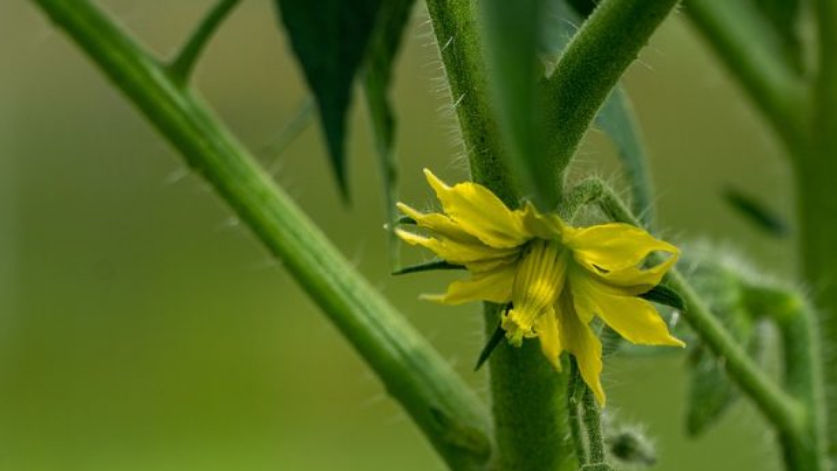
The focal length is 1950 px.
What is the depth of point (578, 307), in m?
0.164
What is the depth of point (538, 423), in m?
0.182
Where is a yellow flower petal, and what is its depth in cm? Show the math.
Pixel: (462, 251)
Endpoints: (395, 232), (514, 261)
Size in the image = √((514 - 395)² + (261 - 232)²) = 122 px
True size ≈ 1.0 cm
Distance from the camera = focal length × true size / size in the image = 1950 × 1.0 / 122 = 16.0 cm
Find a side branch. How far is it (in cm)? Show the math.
Pixel: (722, 340)
Endpoints: (589, 182), (804, 441)
Size in the image = √((804 - 589)² + (441 - 182)²) = 337 px
True size ≈ 3.4 cm
Distance from the camera = focal length × true size / size in the image = 1950 × 3.4 / 337 = 19.7 cm
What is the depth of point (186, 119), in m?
0.199
